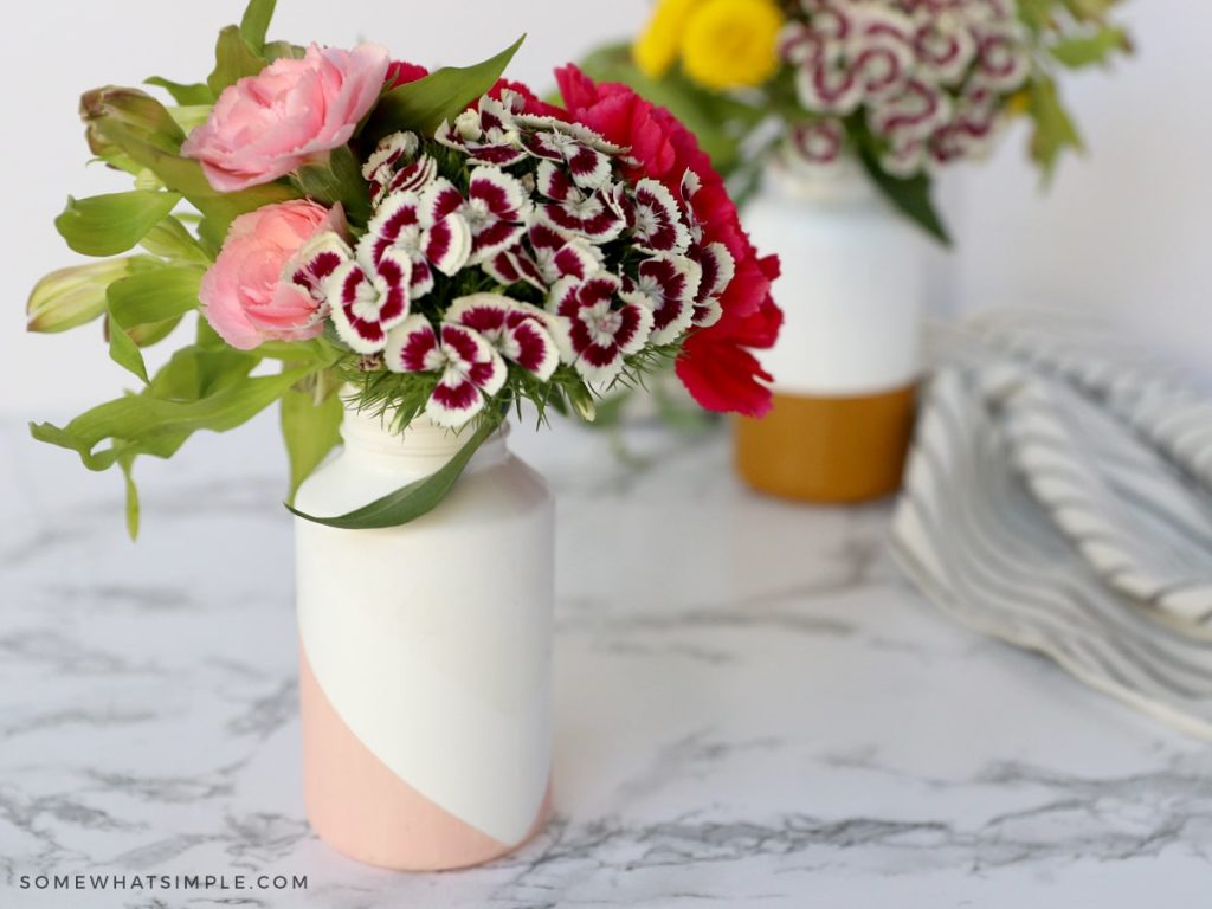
### So how far away from us is the pink carnation at (288, 114) in this picture in inches?
21.1 inches

### So how far away from us is the green foliage at (410, 494) in this picture in inches?
22.9 inches

### So how far away from us is pixel (1115, 709) in this picture in inches?
29.2 inches

### So how far away from us is the green leaf at (161, 420) in this picture in inches?
23.4 inches

### So how far away from us is the peach dipped vase at (426, 653) in this picture in inches?
23.7 inches

### So how far away from us is pixel (146, 297) in this picture in inches?
23.1 inches

